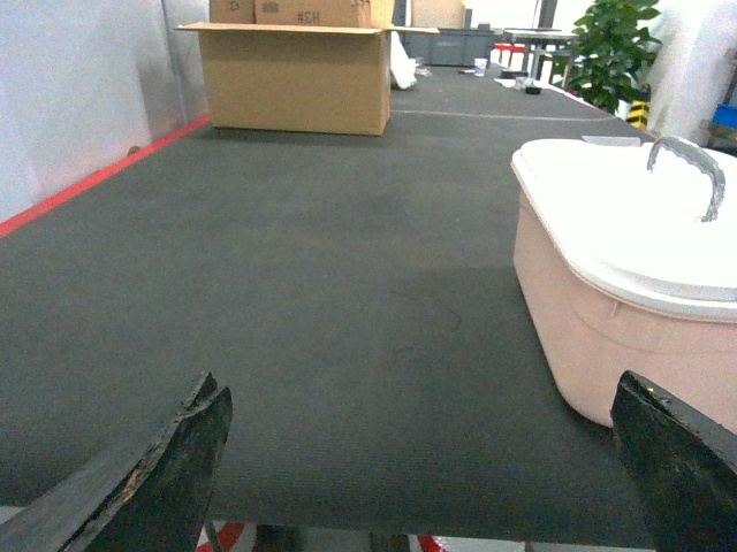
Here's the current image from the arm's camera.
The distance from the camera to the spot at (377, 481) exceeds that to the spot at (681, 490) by 10.2 inches.
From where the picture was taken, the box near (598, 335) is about 12.4 inches away.
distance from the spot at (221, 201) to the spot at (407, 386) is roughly 20.6 inches
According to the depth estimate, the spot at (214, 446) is 3.7 inches from the camera.
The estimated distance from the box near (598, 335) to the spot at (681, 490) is 10.1 inches.
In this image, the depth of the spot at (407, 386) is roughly 16.0 inches.
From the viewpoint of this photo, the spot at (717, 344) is 11.3 inches away.
